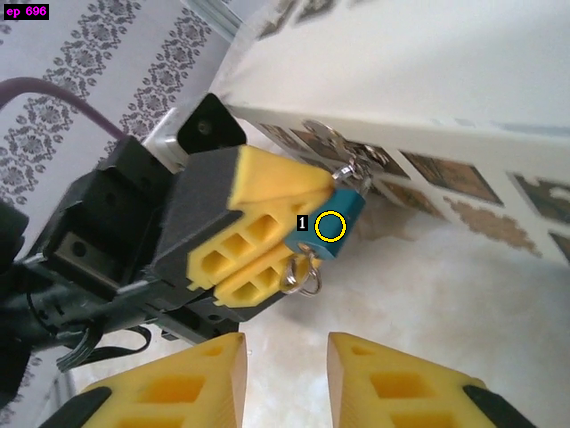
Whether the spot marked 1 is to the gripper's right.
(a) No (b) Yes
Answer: (b) Yes
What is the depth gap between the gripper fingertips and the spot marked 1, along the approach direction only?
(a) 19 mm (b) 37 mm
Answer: (b) 37 mm
